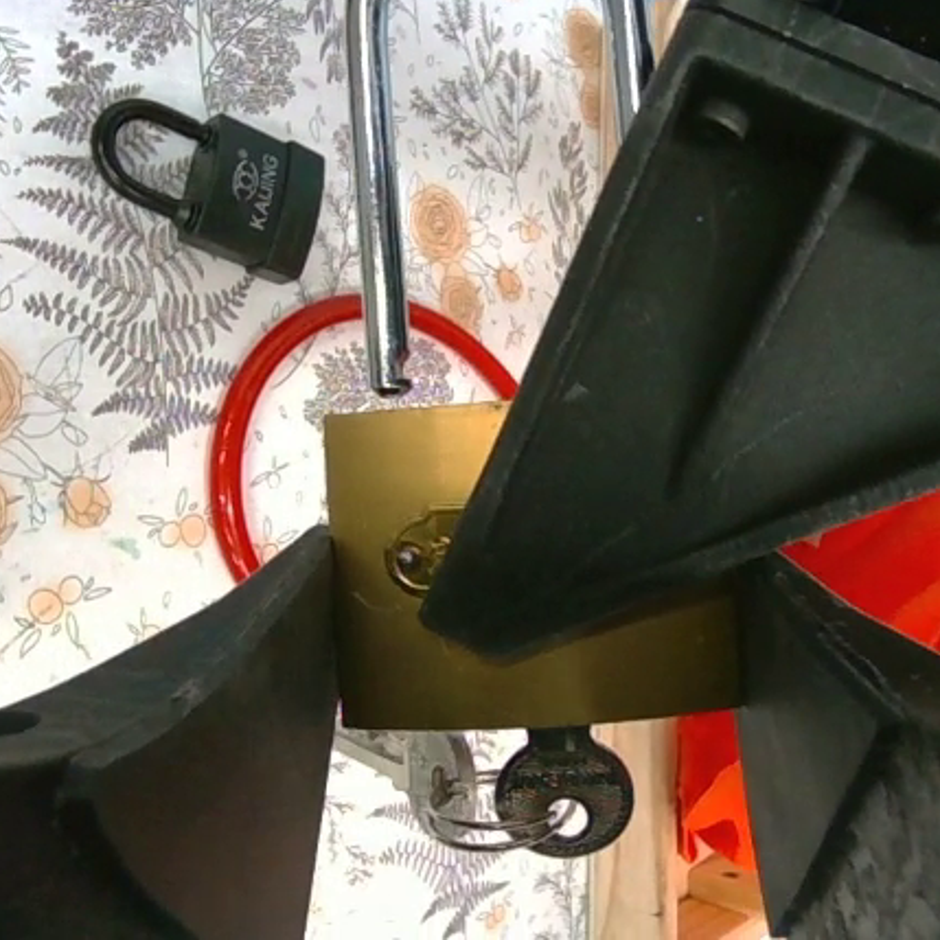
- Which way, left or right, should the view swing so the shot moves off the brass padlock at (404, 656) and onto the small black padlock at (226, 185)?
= left
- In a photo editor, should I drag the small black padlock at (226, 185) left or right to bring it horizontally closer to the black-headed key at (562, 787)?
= right
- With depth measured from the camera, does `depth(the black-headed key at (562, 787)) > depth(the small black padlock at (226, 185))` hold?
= no
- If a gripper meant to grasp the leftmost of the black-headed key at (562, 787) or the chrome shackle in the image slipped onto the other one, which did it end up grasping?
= the black-headed key
